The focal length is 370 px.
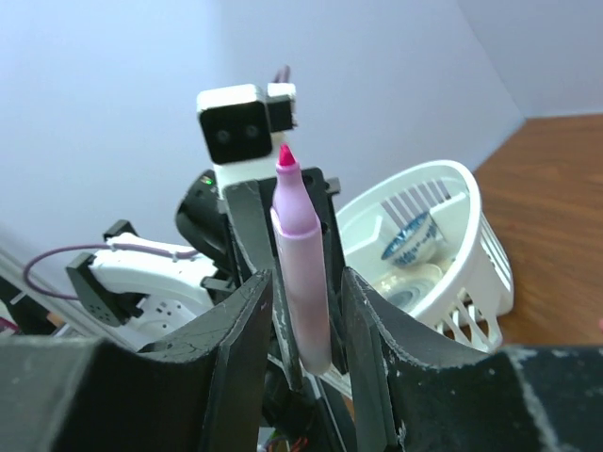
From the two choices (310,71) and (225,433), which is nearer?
(225,433)

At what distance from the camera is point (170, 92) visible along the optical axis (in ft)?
2.327

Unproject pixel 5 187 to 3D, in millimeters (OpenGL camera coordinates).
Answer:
(-575, 83, -693)

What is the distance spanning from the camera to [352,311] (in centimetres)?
10.6

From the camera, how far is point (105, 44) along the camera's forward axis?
66.7cm

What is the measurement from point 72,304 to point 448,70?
92.0 centimetres

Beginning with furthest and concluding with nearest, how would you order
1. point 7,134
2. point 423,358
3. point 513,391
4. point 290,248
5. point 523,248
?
point 7,134
point 523,248
point 290,248
point 423,358
point 513,391

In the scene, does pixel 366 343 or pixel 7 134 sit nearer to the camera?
pixel 366 343

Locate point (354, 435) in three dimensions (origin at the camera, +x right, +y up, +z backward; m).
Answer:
(0.068, -0.302, -0.546)

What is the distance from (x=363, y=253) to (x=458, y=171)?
242mm

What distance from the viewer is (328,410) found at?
0.615 m

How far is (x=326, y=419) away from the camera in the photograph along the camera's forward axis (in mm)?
594

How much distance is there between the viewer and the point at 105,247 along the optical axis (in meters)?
0.462

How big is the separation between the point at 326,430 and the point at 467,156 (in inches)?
26.64

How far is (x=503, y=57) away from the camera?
0.779 metres

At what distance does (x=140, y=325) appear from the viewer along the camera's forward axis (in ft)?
1.642

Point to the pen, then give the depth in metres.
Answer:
(303, 245), 0.121 metres

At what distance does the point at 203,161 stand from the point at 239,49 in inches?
9.05
